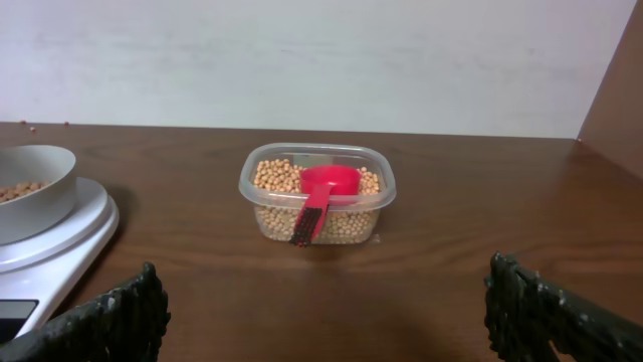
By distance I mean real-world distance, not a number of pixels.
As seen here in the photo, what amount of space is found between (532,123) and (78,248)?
72.9 centimetres

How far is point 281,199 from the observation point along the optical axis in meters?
0.30

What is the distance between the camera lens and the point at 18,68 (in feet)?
1.78

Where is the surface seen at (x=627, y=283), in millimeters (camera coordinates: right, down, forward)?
(304, 102, 319)

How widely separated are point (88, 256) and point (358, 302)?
0.25 metres

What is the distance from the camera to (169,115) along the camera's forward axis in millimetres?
591

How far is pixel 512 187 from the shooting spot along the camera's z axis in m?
0.47

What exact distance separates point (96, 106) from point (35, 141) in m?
0.11

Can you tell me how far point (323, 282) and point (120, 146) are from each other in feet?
1.41

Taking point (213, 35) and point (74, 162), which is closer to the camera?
point (74, 162)

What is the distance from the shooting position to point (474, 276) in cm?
32.0

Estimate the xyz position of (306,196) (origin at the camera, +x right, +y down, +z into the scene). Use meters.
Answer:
(-0.011, 0.016, 0.302)

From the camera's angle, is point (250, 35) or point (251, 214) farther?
point (250, 35)

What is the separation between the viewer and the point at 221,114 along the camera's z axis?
1.948ft

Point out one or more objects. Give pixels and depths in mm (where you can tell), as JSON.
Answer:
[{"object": "red scoop", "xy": [327, 188], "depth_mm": 314}, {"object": "clear tub", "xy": [344, 223]}]

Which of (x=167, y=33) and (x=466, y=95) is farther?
(x=466, y=95)

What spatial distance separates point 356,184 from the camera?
13.54 inches

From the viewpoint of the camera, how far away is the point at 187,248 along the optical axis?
34.0 centimetres
